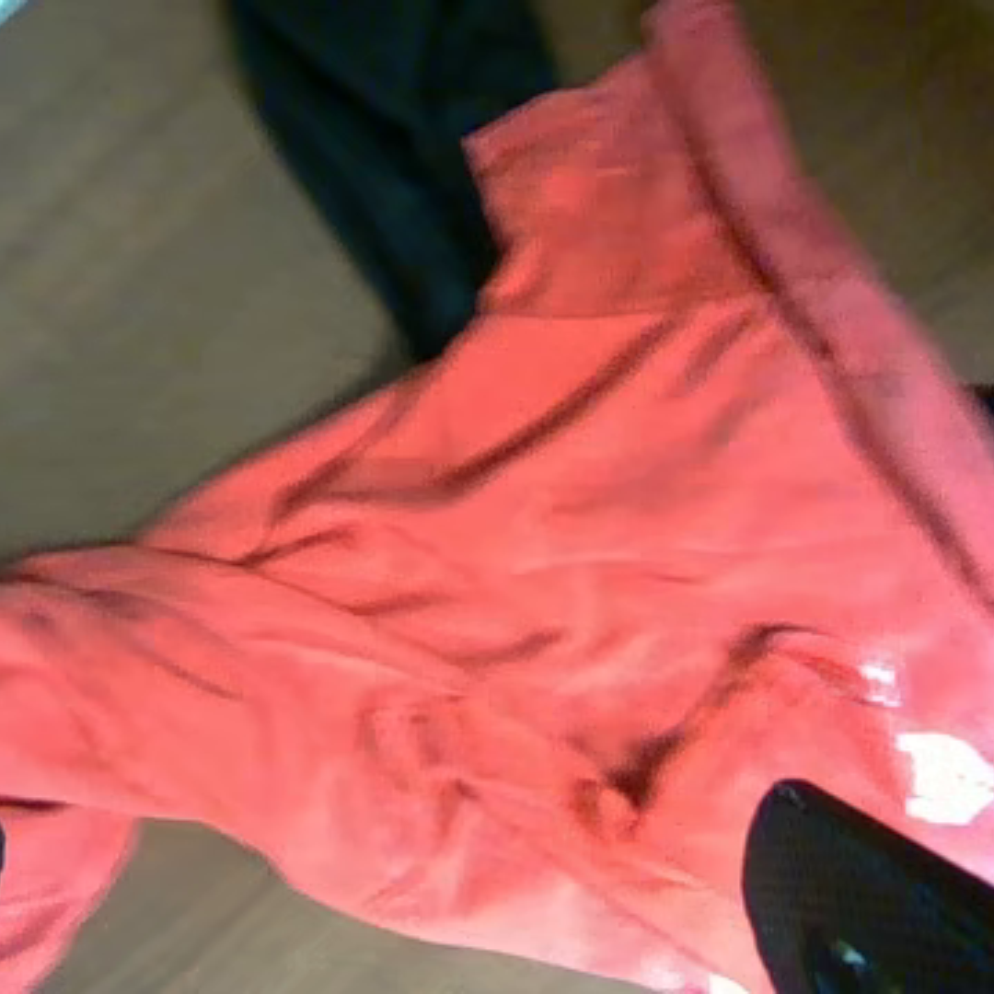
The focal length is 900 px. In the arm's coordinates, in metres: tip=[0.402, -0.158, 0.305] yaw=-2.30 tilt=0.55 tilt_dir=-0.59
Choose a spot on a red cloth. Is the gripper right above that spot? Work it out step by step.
Red cloth: at (647, 570)
Spot straight below the gripper: (429, 653)
Gap right in the picture ≈ 0.092 m
Gap up in the picture ≈ 0.037 m
Picture right, in the arm's axes = (cos(yaw), sin(yaw)) = (cos(-2.30), sin(-2.30)) = (-0.666, -0.746)
Picture up, in the arm's axes = (-sin(yaw), cos(yaw)) = (0.746, -0.666)
Move = gap right × picture right + gap up × picture up = 0.092 × (-0.666, -0.746) + 0.037 × (0.746, -0.666) = (-0.034, -0.093) m
Target = tip + move = (0.402, -0.158) + (-0.034, -0.093) = (0.368, -0.251) m
Length of the move = √((-0.034)² + (-0.093)²) = 0.099 m
Lined up (within 0.02 m)? 0.099 ≥ 0.02, so no
